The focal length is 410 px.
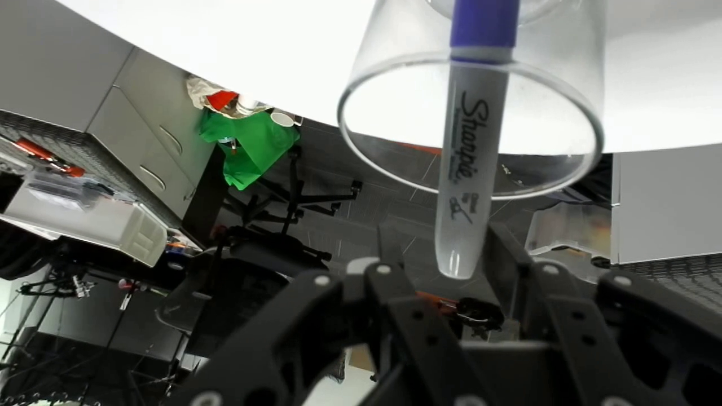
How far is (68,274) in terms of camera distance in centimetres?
347.5

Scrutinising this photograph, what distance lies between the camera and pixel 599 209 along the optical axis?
71.11 inches

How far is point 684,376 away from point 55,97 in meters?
1.365

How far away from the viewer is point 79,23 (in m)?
1.125

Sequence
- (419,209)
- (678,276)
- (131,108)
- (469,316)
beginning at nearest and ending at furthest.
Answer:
1. (678,276)
2. (131,108)
3. (419,209)
4. (469,316)

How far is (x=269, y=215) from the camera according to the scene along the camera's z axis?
304.2 cm

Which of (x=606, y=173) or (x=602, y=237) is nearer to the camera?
(x=606, y=173)

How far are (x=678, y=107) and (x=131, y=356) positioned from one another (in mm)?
4782

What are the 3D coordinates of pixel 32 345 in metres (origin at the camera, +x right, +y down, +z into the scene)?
(-2.941, 1.258, 3.683)

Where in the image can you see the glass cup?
(569,45)

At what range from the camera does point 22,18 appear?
108.1 cm

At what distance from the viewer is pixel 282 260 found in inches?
83.42

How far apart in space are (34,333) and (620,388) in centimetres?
479.3

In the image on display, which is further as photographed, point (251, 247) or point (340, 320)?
point (251, 247)

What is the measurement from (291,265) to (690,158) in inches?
66.50

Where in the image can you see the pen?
[472, 135]

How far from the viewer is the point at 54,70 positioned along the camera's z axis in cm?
109.3

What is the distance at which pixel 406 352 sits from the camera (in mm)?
86

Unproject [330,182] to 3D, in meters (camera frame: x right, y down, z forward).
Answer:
(-0.200, -0.127, 2.437)
